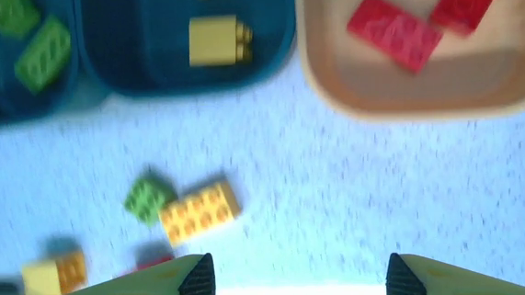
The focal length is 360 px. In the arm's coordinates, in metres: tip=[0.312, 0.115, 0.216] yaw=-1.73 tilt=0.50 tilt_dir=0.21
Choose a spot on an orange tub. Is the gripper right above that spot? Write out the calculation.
Orange tub: pixel (431, 98)
Spot straight below the gripper: (348, 181)
Error right in the picture ≈ 0.065 m
Error up in the picture ≈ 0.065 m
Picture right, in the arm's axes = (cos(yaw), sin(yaw)) = (cos(-1.73), sin(-1.73)) = (-0.159, -0.987)
Picture up, in the arm's axes = (-sin(yaw), cos(yaw)) = (0.987, -0.159)
Move = error right × picture right + error up × picture up = 0.065 × (-0.159, -0.987) + 0.065 × (0.987, -0.159) = (0.054, -0.074) m
Target = tip + move = (0.312, 0.115) + (0.054, -0.074) = (0.366, 0.041) m
Distance to move = √(0.054² + (-0.074)²) = 0.092 m
Lined up (within 0.02 m)? 0.092 ≥ 0.02, so no
